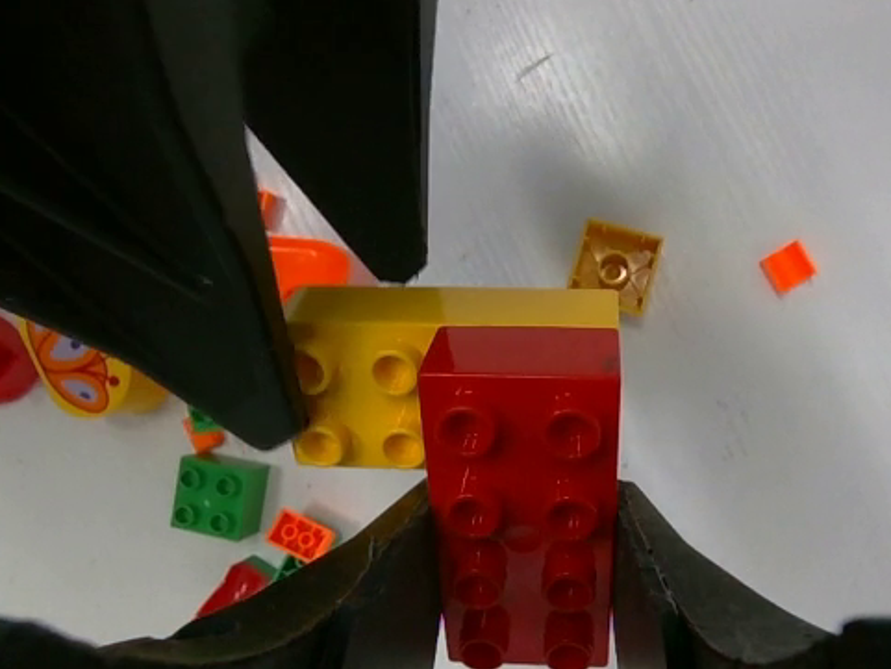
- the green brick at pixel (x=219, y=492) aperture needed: 3.5 cm
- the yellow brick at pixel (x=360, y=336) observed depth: 12.9 cm
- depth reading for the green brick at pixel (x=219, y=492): 30.6 cm
